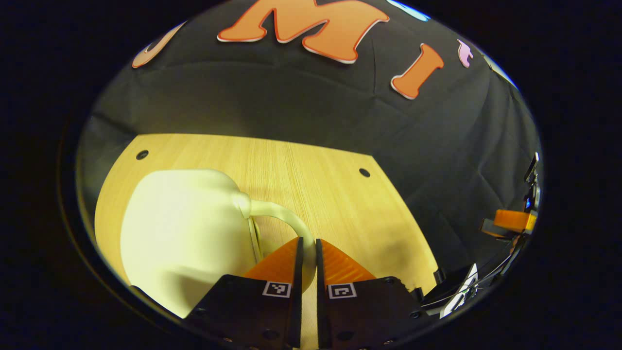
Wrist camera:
1. For this image, determine the depth of point (350, 124).
[A] 161.4 cm
[B] 112.3 cm
[C] 78.2 cm
[D] 54.4 cm
D
2. What is the true 3D distance from point (350, 124) to point (316, 77)?
[A] 25.1 cm
[B] 12.7 cm
A
3. How far back from the lens is point (316, 77)?
[A] 35.2 cm
[B] 72.1 cm
A
